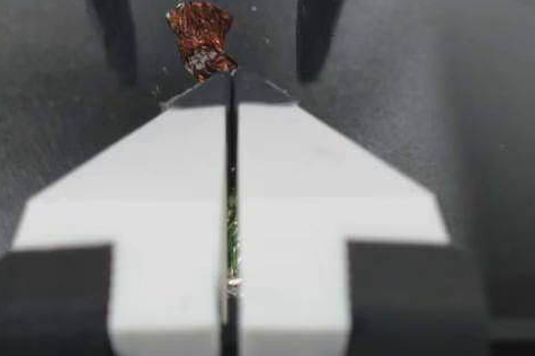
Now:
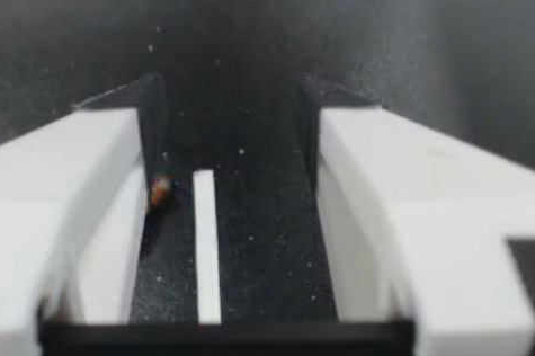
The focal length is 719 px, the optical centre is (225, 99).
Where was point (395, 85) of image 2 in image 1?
[400, 150]
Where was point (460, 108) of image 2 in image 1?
[462, 180]
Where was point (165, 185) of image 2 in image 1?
hidden
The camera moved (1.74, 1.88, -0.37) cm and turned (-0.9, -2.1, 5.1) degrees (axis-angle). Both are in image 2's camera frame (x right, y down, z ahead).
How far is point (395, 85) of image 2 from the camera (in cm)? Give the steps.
In image 1: (400, 150)
Lens distortion: small
Without the rotation = (400, 150) rotated by (0.9, 2.1, -5.1) degrees = (431, 122)
Disparity in y = 122 − 85 = 37 px
Pixels from centre = 122 − 99 = 23 px
Depth = (focal length × move down − pixels from centre × move ahead) / disparity = (719 × 1.88 − 23 × (-0.37)) / 37 = (1351.72 − (-8.51)) / 37 = 1360.23 / 37 = 36.8 cm
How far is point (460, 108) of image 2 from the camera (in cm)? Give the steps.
In image 1: (462, 180)
Lens distortion: small
Without the rotation = (462, 180) rotated by (0.9, 2.1, -5.1) degrees = (497, 147)
Disparity in y = 147 − 108 = 39 px
Pixels from centre = 147 − 99 = 48 px
Depth = (focal length × move down − pixels from centre × move ahead) / disparity = (719 × 1.88 − 48 × (-0.37)) / 39 = (1351.72 − (-17.76)) / 39 = 1369.48 / 39 = 35.1 cm
